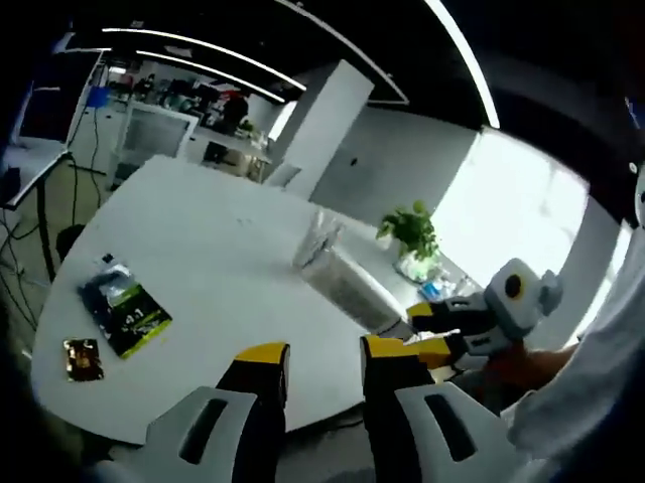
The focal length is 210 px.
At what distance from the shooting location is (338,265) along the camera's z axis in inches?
4.89

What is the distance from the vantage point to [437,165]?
2.497m

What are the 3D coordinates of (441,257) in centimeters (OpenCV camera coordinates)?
(137.2, 18.7, 228.0)

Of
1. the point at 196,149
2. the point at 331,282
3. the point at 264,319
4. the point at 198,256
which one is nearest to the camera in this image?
the point at 331,282

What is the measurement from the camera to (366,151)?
11.213 feet

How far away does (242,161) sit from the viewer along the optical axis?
4.278 meters

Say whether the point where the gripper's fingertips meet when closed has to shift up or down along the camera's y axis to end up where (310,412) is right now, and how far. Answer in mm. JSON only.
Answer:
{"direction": "down", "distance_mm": 200}

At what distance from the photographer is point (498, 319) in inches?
6.21

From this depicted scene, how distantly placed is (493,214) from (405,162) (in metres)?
1.493

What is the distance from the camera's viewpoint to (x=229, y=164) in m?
4.136

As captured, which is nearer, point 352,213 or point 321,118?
point 321,118

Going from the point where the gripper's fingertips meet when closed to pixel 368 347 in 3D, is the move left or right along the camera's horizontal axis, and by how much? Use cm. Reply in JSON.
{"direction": "right", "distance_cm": 2.3}

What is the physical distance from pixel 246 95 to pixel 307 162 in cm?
385.7

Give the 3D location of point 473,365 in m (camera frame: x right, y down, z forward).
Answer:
(0.130, 0.110, 0.132)

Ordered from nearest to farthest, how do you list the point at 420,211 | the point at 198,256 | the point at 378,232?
the point at 198,256 → the point at 420,211 → the point at 378,232

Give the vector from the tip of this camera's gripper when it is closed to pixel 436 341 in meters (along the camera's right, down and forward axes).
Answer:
(0.096, 0.035, 0.026)

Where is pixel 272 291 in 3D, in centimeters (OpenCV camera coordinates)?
(-11.8, 10.9, 45.0)

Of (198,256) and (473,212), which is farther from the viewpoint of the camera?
(473,212)

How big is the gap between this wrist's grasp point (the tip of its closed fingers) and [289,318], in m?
0.308

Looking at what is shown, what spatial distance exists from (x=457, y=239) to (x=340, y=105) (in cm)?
243.7

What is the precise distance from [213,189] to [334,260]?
0.818m

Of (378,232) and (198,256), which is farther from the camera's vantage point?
(378,232)

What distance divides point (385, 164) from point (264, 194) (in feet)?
8.465

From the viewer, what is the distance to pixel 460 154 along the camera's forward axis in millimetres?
2277

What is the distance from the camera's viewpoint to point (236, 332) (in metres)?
0.306

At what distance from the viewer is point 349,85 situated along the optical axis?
2533mm

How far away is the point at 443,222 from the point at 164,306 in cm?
272.9
